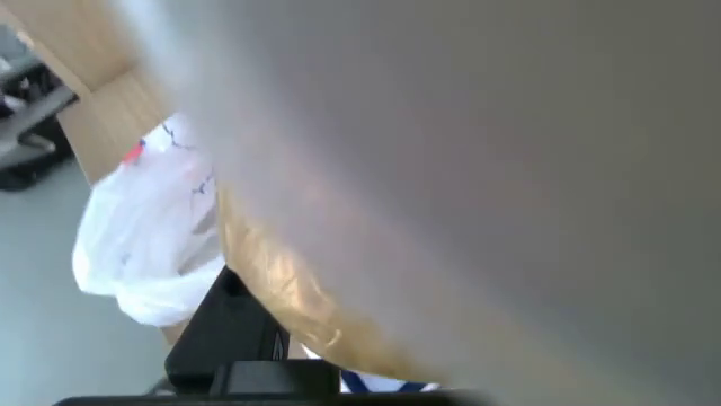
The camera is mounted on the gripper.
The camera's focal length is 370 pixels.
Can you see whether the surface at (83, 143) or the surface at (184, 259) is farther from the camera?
the surface at (83, 143)

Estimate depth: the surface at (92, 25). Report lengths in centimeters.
approx. 56.7 cm

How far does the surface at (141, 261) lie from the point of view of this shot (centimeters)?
approx. 35.5 cm

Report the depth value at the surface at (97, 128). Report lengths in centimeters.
approx. 52.0 cm

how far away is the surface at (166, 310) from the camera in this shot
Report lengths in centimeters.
approx. 33.9 cm

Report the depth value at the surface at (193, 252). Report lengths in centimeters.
approx. 38.5 cm

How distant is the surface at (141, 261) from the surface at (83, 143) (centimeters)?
approx. 26.8 cm

